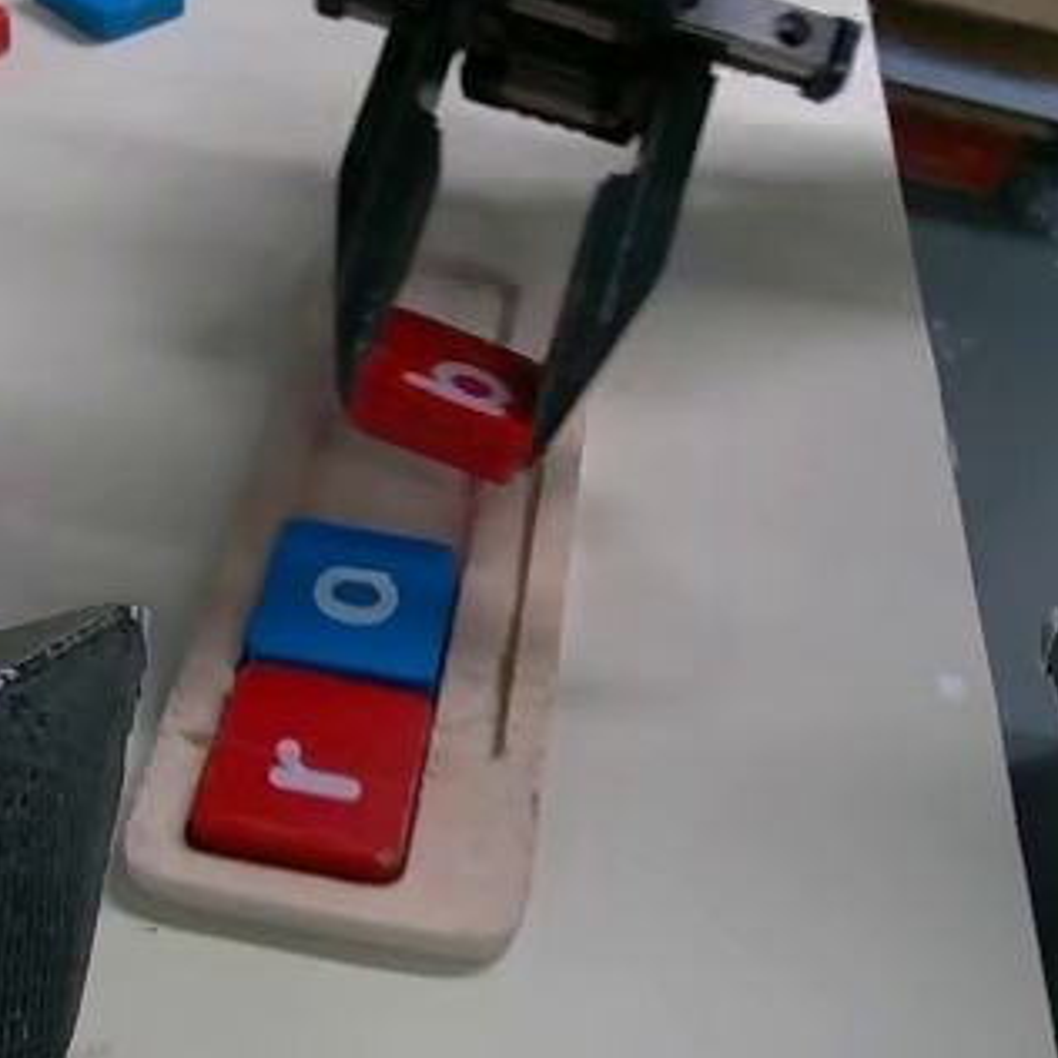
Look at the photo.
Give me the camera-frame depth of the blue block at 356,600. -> Depth: 23.4cm.
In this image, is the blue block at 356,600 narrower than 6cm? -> yes
